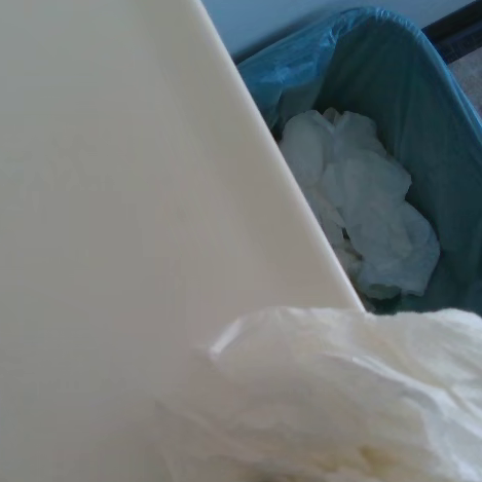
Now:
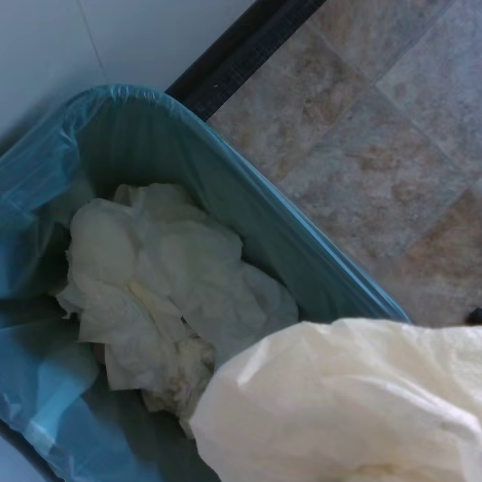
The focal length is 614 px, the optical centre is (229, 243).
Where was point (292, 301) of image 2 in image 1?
[437, 245]
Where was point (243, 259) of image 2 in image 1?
[406, 197]
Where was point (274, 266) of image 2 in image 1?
[437, 204]
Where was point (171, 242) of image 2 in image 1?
[354, 164]
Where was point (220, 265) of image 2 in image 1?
[387, 196]
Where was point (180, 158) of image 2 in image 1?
[398, 86]
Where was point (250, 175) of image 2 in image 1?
[462, 99]
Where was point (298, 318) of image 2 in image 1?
[438, 260]
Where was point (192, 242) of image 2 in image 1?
[371, 170]
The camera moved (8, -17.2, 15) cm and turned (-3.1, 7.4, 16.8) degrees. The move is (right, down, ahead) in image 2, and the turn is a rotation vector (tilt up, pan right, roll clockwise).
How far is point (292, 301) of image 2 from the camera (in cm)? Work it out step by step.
Match in image 1: (437, 245)
Lens distortion: small
With the camera's turn undone = (437, 245) rotated by (3.1, -7.4, -16.8) degrees = (341, 166)
Shift in y = 166 − 301 = -135 px
Pixels from centre = 166 − 243 = -77 px
Depth = (focal length × move down − pixels from centre × move ahead) / shift = (614 × (-17.2) − (-77) × 15) / (-135) = (-10560.8 − (-1155)) / (-135) = -9405.8 / (-135) = 69.7 cm
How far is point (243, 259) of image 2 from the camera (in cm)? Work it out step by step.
Match in image 1: (406, 197)
Lens distortion: small
With the camera's turn undone = (406, 197) rotated by (3.1, -7.4, -16.8) degrees = (300, 129)
Shift in y = 129 − 259 = -130 px
Pixels from centre = 129 − 243 = -114 px
Depth = (focal length × move down − pixels from centre × move ahead) / shift = (614 × (-17.2) − (-114) × 15) / (-130) = (-10560.8 − (-1710)) / (-130) = -8850.8 / (-130) = 68.1 cm
